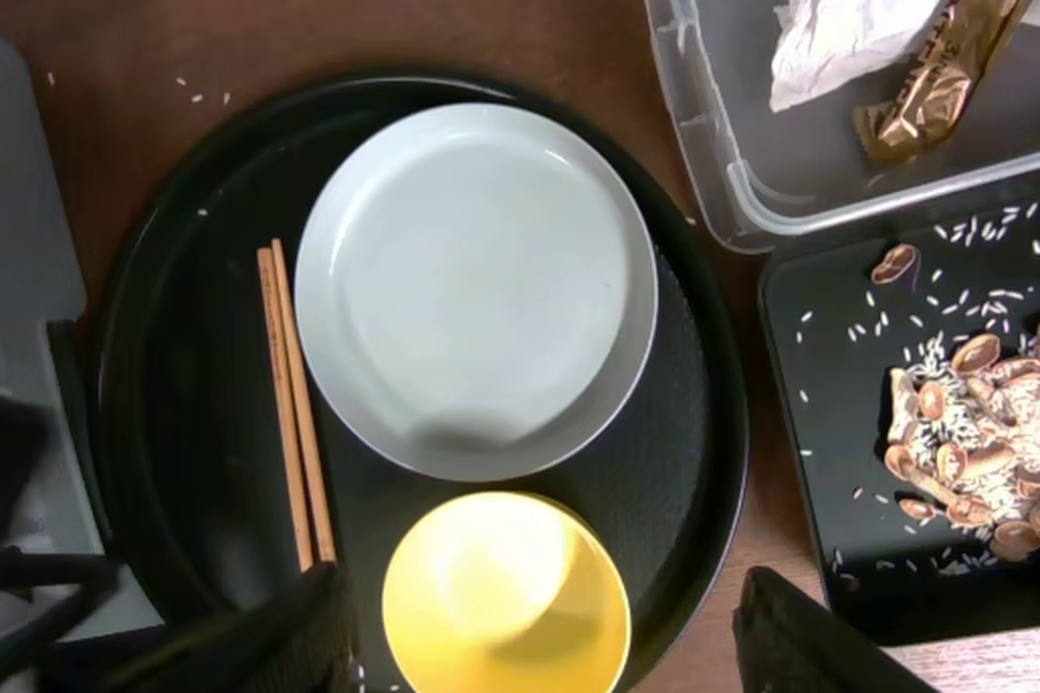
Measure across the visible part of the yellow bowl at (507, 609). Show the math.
True size ≈ 11.8 cm
Edges: (382, 608), (629, 608)
Size in pixels = 629 − 382 = 247 px
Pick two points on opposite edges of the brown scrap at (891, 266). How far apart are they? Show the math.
True size ≈ 2.4 cm
Edges: (875, 283), (912, 246)
Size in pixels = √((912 − 875)² + (283 − 246)²) = 52 px
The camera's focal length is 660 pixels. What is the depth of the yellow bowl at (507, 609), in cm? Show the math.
Depth = focal length × true size ÷ size in pixels = 660 × 11.8 ÷ 247 = 31.5 cm
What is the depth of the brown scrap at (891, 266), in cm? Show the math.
Depth = focal length × true size ÷ size in pixels = 660 × 2.4 ÷ 52 = 30.5 cm
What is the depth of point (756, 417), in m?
0.33
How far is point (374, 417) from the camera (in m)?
0.35
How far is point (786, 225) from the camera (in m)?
0.22
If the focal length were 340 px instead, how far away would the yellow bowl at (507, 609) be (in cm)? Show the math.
Depth = focal length × true size ÷ size in pixels = 340 × 11.8 ÷ 247 = 16.2 cm
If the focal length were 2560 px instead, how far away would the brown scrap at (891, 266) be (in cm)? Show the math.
Depth = focal length × true size ÷ size in pixels = 2560 × 2.4 ÷ 52 = 118.2 cm
